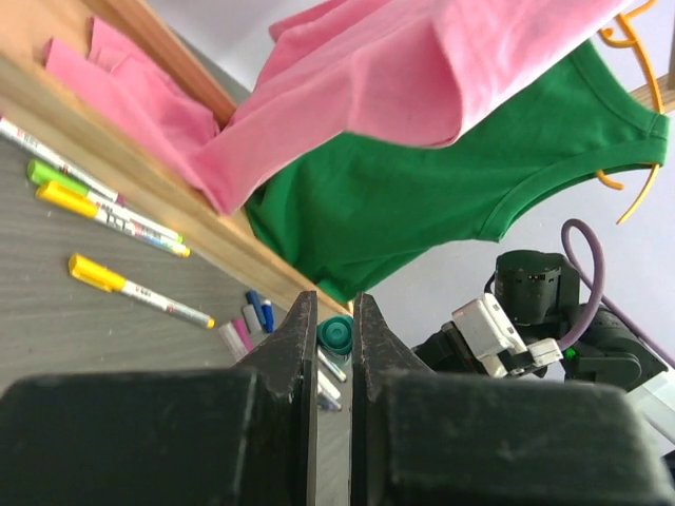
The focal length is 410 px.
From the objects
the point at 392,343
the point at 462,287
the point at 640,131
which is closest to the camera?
the point at 392,343

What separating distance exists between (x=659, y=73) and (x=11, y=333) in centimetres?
72.6

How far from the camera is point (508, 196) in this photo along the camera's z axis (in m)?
0.451

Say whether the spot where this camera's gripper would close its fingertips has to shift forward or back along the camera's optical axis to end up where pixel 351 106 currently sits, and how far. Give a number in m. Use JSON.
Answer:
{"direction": "forward", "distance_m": 0.110}

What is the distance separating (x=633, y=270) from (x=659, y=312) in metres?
0.083

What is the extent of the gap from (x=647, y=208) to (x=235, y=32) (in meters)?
0.777

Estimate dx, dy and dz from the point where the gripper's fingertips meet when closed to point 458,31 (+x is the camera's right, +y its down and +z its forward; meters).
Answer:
(0.065, -0.135, 0.066)

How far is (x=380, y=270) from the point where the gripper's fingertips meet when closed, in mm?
416

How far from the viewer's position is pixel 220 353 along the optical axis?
0.400 metres

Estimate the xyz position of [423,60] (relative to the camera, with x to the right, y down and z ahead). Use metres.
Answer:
(0.048, -0.109, 0.231)

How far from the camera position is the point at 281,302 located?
533 mm

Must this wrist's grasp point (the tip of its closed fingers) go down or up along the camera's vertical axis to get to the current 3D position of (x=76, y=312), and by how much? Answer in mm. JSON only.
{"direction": "down", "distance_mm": 23}

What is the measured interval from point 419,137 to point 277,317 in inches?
13.32

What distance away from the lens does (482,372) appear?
1.087 ft

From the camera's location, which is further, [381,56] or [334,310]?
[334,310]

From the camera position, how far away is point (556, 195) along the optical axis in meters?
0.777

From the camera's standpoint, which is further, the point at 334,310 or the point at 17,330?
the point at 334,310

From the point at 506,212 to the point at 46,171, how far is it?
0.427 metres

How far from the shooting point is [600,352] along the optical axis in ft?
1.219

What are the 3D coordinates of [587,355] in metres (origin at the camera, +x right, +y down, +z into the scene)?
(0.225, 0.091, 0.369)

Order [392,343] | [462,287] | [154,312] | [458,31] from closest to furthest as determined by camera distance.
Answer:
[392,343], [458,31], [154,312], [462,287]

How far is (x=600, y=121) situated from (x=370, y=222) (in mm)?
269

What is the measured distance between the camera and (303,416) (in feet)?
0.156

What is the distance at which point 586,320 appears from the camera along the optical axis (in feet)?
1.225

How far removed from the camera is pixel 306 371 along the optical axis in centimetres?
8.0

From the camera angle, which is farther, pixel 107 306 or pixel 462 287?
pixel 462 287

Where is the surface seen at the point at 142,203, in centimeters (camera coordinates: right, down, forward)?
(-17.5, -4.6, 36.9)
